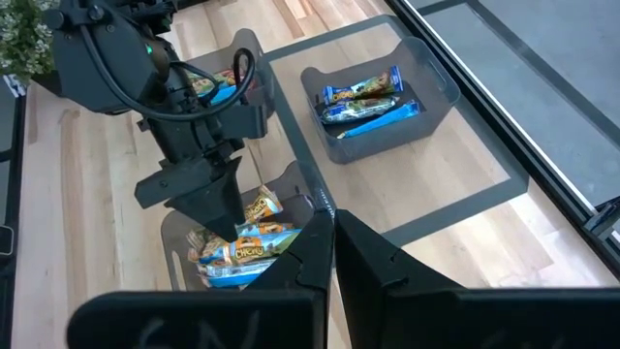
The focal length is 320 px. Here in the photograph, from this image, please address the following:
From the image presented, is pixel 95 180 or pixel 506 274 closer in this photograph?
pixel 506 274

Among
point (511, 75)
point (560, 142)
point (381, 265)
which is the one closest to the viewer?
point (381, 265)

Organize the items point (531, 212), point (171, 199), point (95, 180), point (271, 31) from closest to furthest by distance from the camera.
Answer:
point (171, 199) < point (531, 212) < point (95, 180) < point (271, 31)

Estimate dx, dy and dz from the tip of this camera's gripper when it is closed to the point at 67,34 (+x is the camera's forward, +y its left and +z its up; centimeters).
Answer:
(9.6, 16.9, 10.9)

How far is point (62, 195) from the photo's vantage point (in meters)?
0.49

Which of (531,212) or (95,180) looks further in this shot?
(95,180)

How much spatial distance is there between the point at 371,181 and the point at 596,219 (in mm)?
279

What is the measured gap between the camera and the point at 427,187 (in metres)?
0.45

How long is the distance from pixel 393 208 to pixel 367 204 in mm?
36

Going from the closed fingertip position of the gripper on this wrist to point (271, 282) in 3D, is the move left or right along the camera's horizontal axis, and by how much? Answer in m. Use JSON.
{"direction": "left", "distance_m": 0.018}

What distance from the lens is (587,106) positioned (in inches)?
58.89

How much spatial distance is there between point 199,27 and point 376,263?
0.70m

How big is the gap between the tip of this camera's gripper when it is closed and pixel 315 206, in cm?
34.0

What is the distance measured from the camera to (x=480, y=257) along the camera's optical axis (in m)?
0.40

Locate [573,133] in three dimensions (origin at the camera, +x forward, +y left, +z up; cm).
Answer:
(143.0, -121.1, 17.6)

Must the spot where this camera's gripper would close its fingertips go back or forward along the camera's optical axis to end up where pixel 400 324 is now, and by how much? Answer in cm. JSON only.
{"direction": "back", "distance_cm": 5.4}

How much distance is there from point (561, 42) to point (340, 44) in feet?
5.82

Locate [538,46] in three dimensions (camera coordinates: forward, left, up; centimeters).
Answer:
(169.5, -124.2, 68.1)

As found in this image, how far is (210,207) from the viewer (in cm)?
28.9

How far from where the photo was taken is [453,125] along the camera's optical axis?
495mm

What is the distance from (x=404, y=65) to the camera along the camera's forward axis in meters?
0.51

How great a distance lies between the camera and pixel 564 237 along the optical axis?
403 mm

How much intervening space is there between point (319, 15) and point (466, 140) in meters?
0.38

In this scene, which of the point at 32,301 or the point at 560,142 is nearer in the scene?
the point at 32,301

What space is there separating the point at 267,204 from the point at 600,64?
6.728 feet

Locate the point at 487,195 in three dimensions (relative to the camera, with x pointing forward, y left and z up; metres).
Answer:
(0.439, -0.250, -0.033)

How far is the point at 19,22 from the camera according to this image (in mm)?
436
